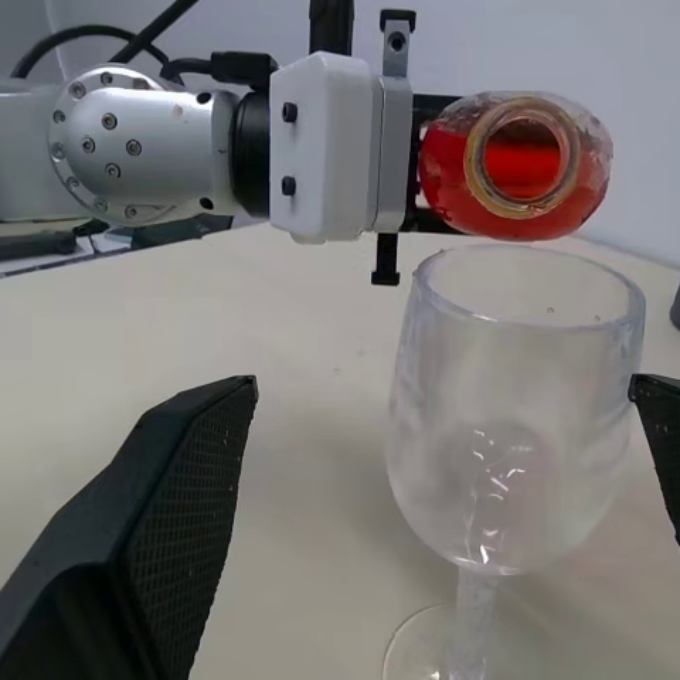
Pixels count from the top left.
How wide is the red-labelled bottle, for grasping purposes?
Answer: ~2.3 inches
